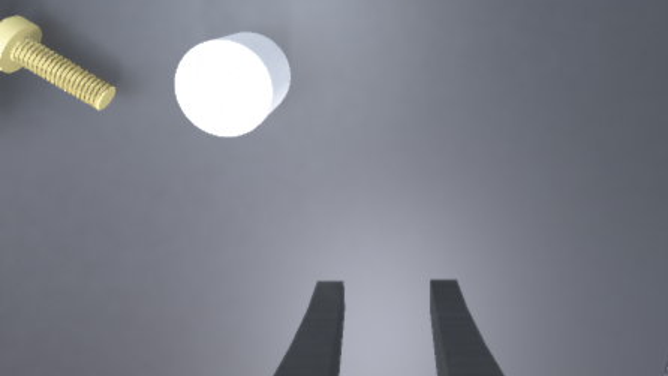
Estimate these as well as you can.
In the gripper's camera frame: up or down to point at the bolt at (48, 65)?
Up.

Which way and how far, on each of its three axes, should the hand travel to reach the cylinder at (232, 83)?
4.7 centimeters to the left, then 3.5 centimeters up, then 5.8 centimeters forward.

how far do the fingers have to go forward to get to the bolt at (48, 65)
Approx. 7.7 centimeters.

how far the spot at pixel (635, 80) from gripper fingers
Approx. 12.8 centimeters.

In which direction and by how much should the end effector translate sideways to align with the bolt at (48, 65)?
11.4 centimeters to the left.

